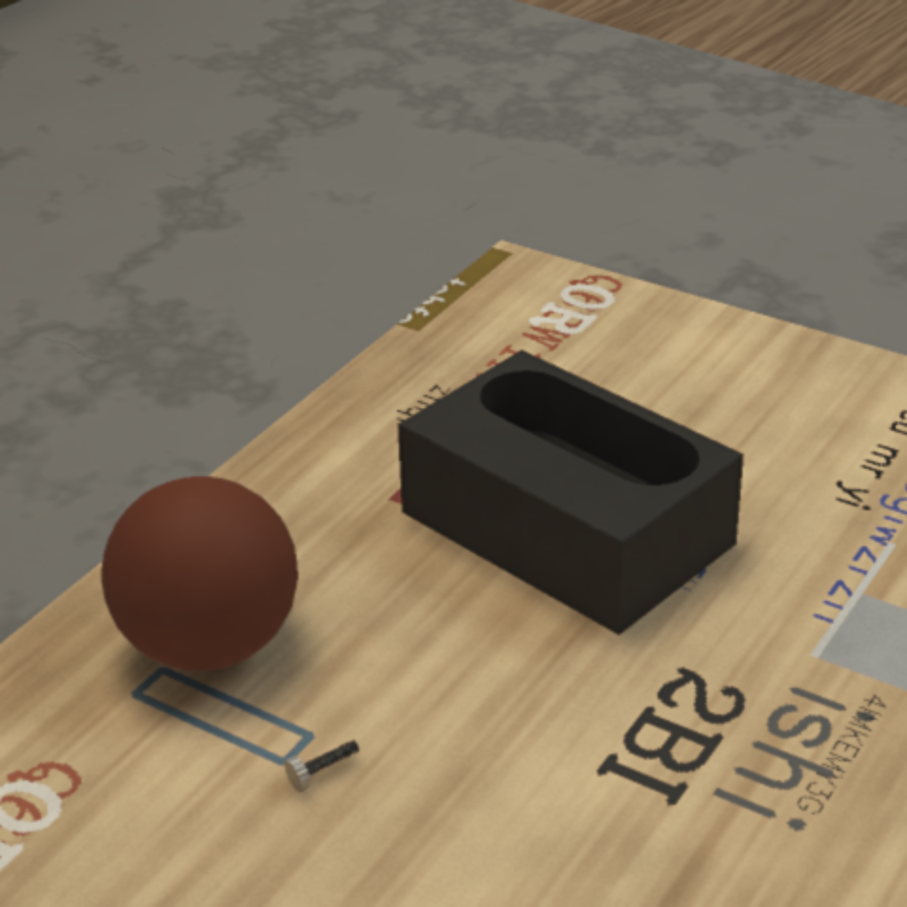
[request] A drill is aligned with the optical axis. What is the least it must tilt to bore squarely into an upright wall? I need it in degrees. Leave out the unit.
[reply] 35
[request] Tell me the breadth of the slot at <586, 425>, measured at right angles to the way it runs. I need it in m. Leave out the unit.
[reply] 0.030
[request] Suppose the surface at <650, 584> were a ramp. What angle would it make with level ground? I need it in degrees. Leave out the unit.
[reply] 90
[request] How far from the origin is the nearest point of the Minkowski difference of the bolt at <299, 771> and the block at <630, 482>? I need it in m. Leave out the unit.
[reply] 0.088
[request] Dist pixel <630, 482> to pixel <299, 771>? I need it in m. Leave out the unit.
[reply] 0.135
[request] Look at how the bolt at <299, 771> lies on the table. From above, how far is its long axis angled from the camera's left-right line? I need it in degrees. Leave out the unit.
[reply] 34
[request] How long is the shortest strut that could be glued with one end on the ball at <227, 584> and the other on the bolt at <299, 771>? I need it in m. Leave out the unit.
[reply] 0.037
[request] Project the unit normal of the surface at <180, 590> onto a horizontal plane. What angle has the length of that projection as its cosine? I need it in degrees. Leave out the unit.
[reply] 28
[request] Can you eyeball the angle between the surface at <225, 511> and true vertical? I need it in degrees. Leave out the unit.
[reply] 67
